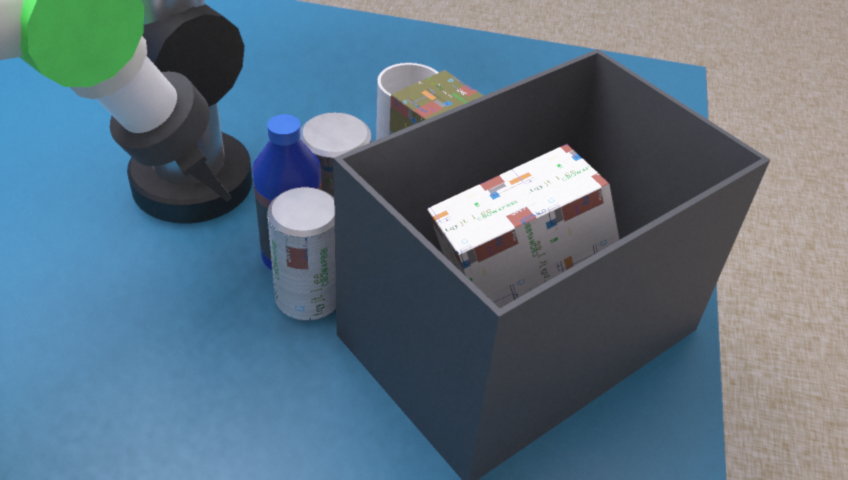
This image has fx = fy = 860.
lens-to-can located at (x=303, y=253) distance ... 774 millimeters
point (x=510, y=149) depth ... 821 millimeters
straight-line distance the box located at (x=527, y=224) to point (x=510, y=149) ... 177 millimeters
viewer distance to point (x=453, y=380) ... 665 millimeters
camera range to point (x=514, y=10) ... 2788 millimeters
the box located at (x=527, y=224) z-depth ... 660 millimeters
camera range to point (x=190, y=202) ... 908 millimeters
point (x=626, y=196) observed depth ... 862 millimeters
